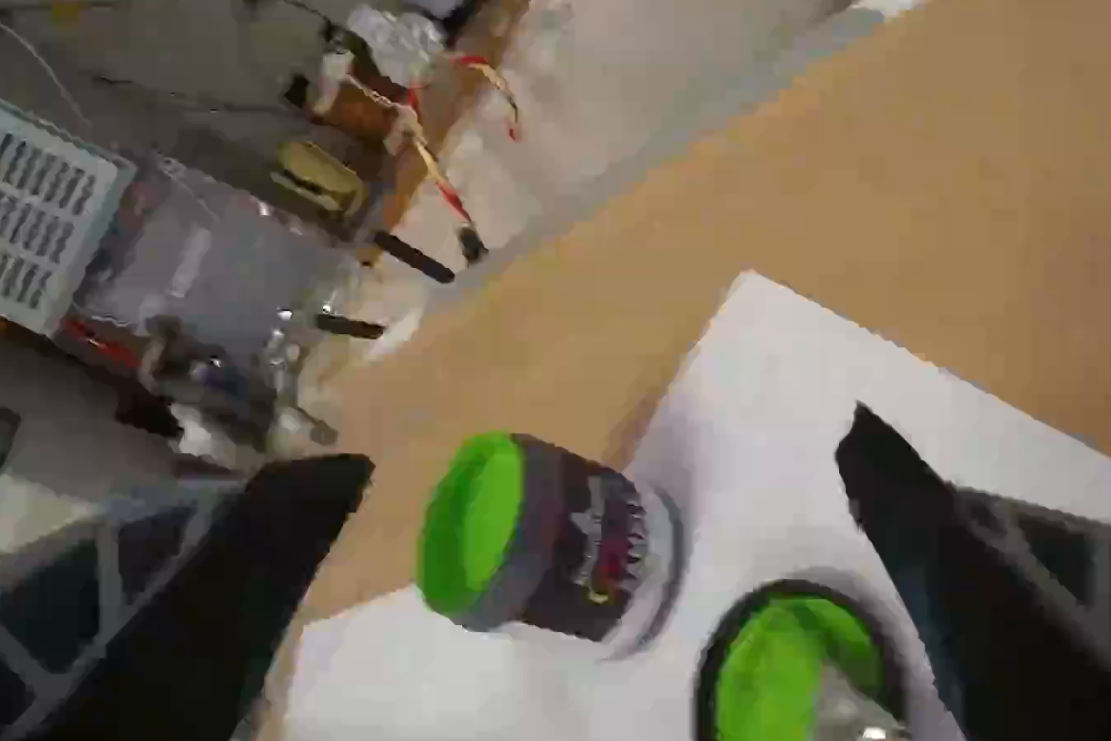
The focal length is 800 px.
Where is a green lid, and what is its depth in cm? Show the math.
Position in the image: (471, 516)
Edge pixels: (432, 608), (507, 434)
Size in pixels = √((507 − 432)² + (608 − 434)²) = 189 px
Physical size ≈ 6.8 cm
Distance = focal length × physical size / size in pixels = 800 × 6.8 / 189 = 28.8 cm
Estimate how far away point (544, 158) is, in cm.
161.6
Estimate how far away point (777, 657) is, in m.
0.243
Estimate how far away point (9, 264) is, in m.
1.299
